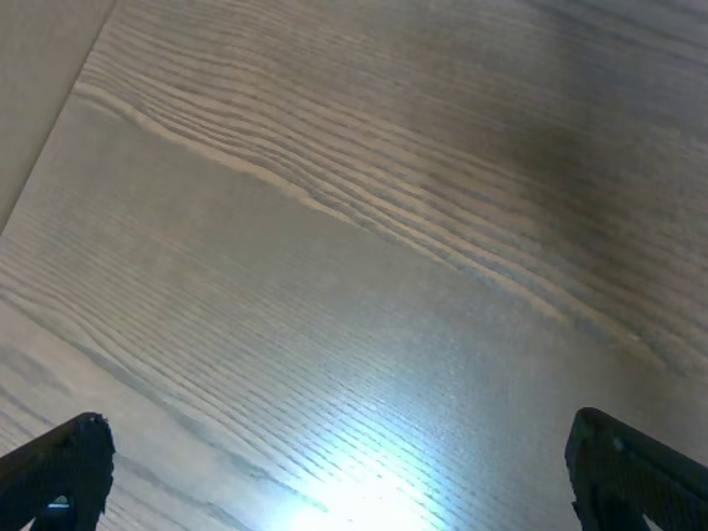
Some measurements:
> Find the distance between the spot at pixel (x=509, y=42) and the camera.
Looks like 35.1 centimeters.
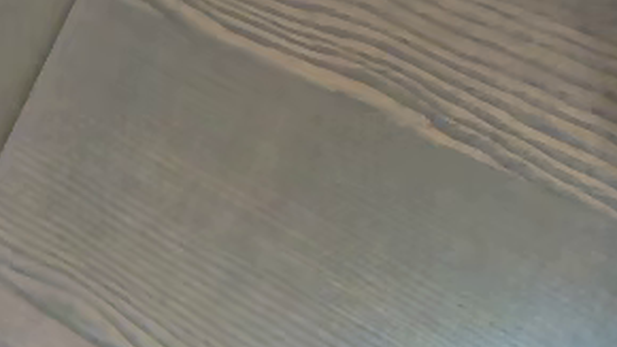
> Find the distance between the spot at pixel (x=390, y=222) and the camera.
Looks like 36.2 centimeters.
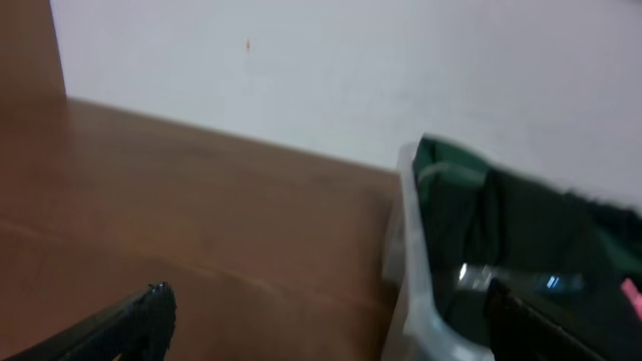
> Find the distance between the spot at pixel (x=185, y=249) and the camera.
Looks like 34.6 centimeters.
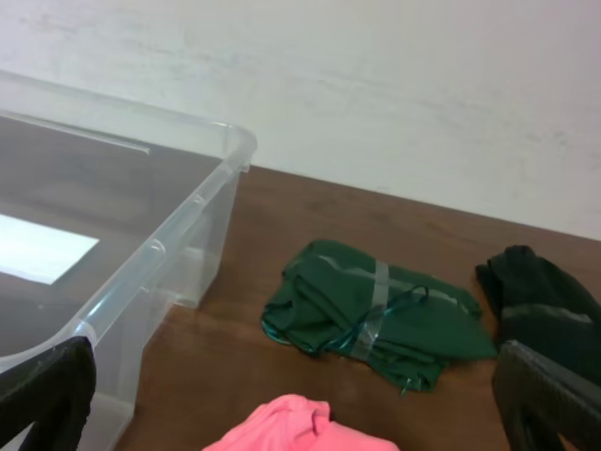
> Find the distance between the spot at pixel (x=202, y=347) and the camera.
Looks like 31.1 centimeters.
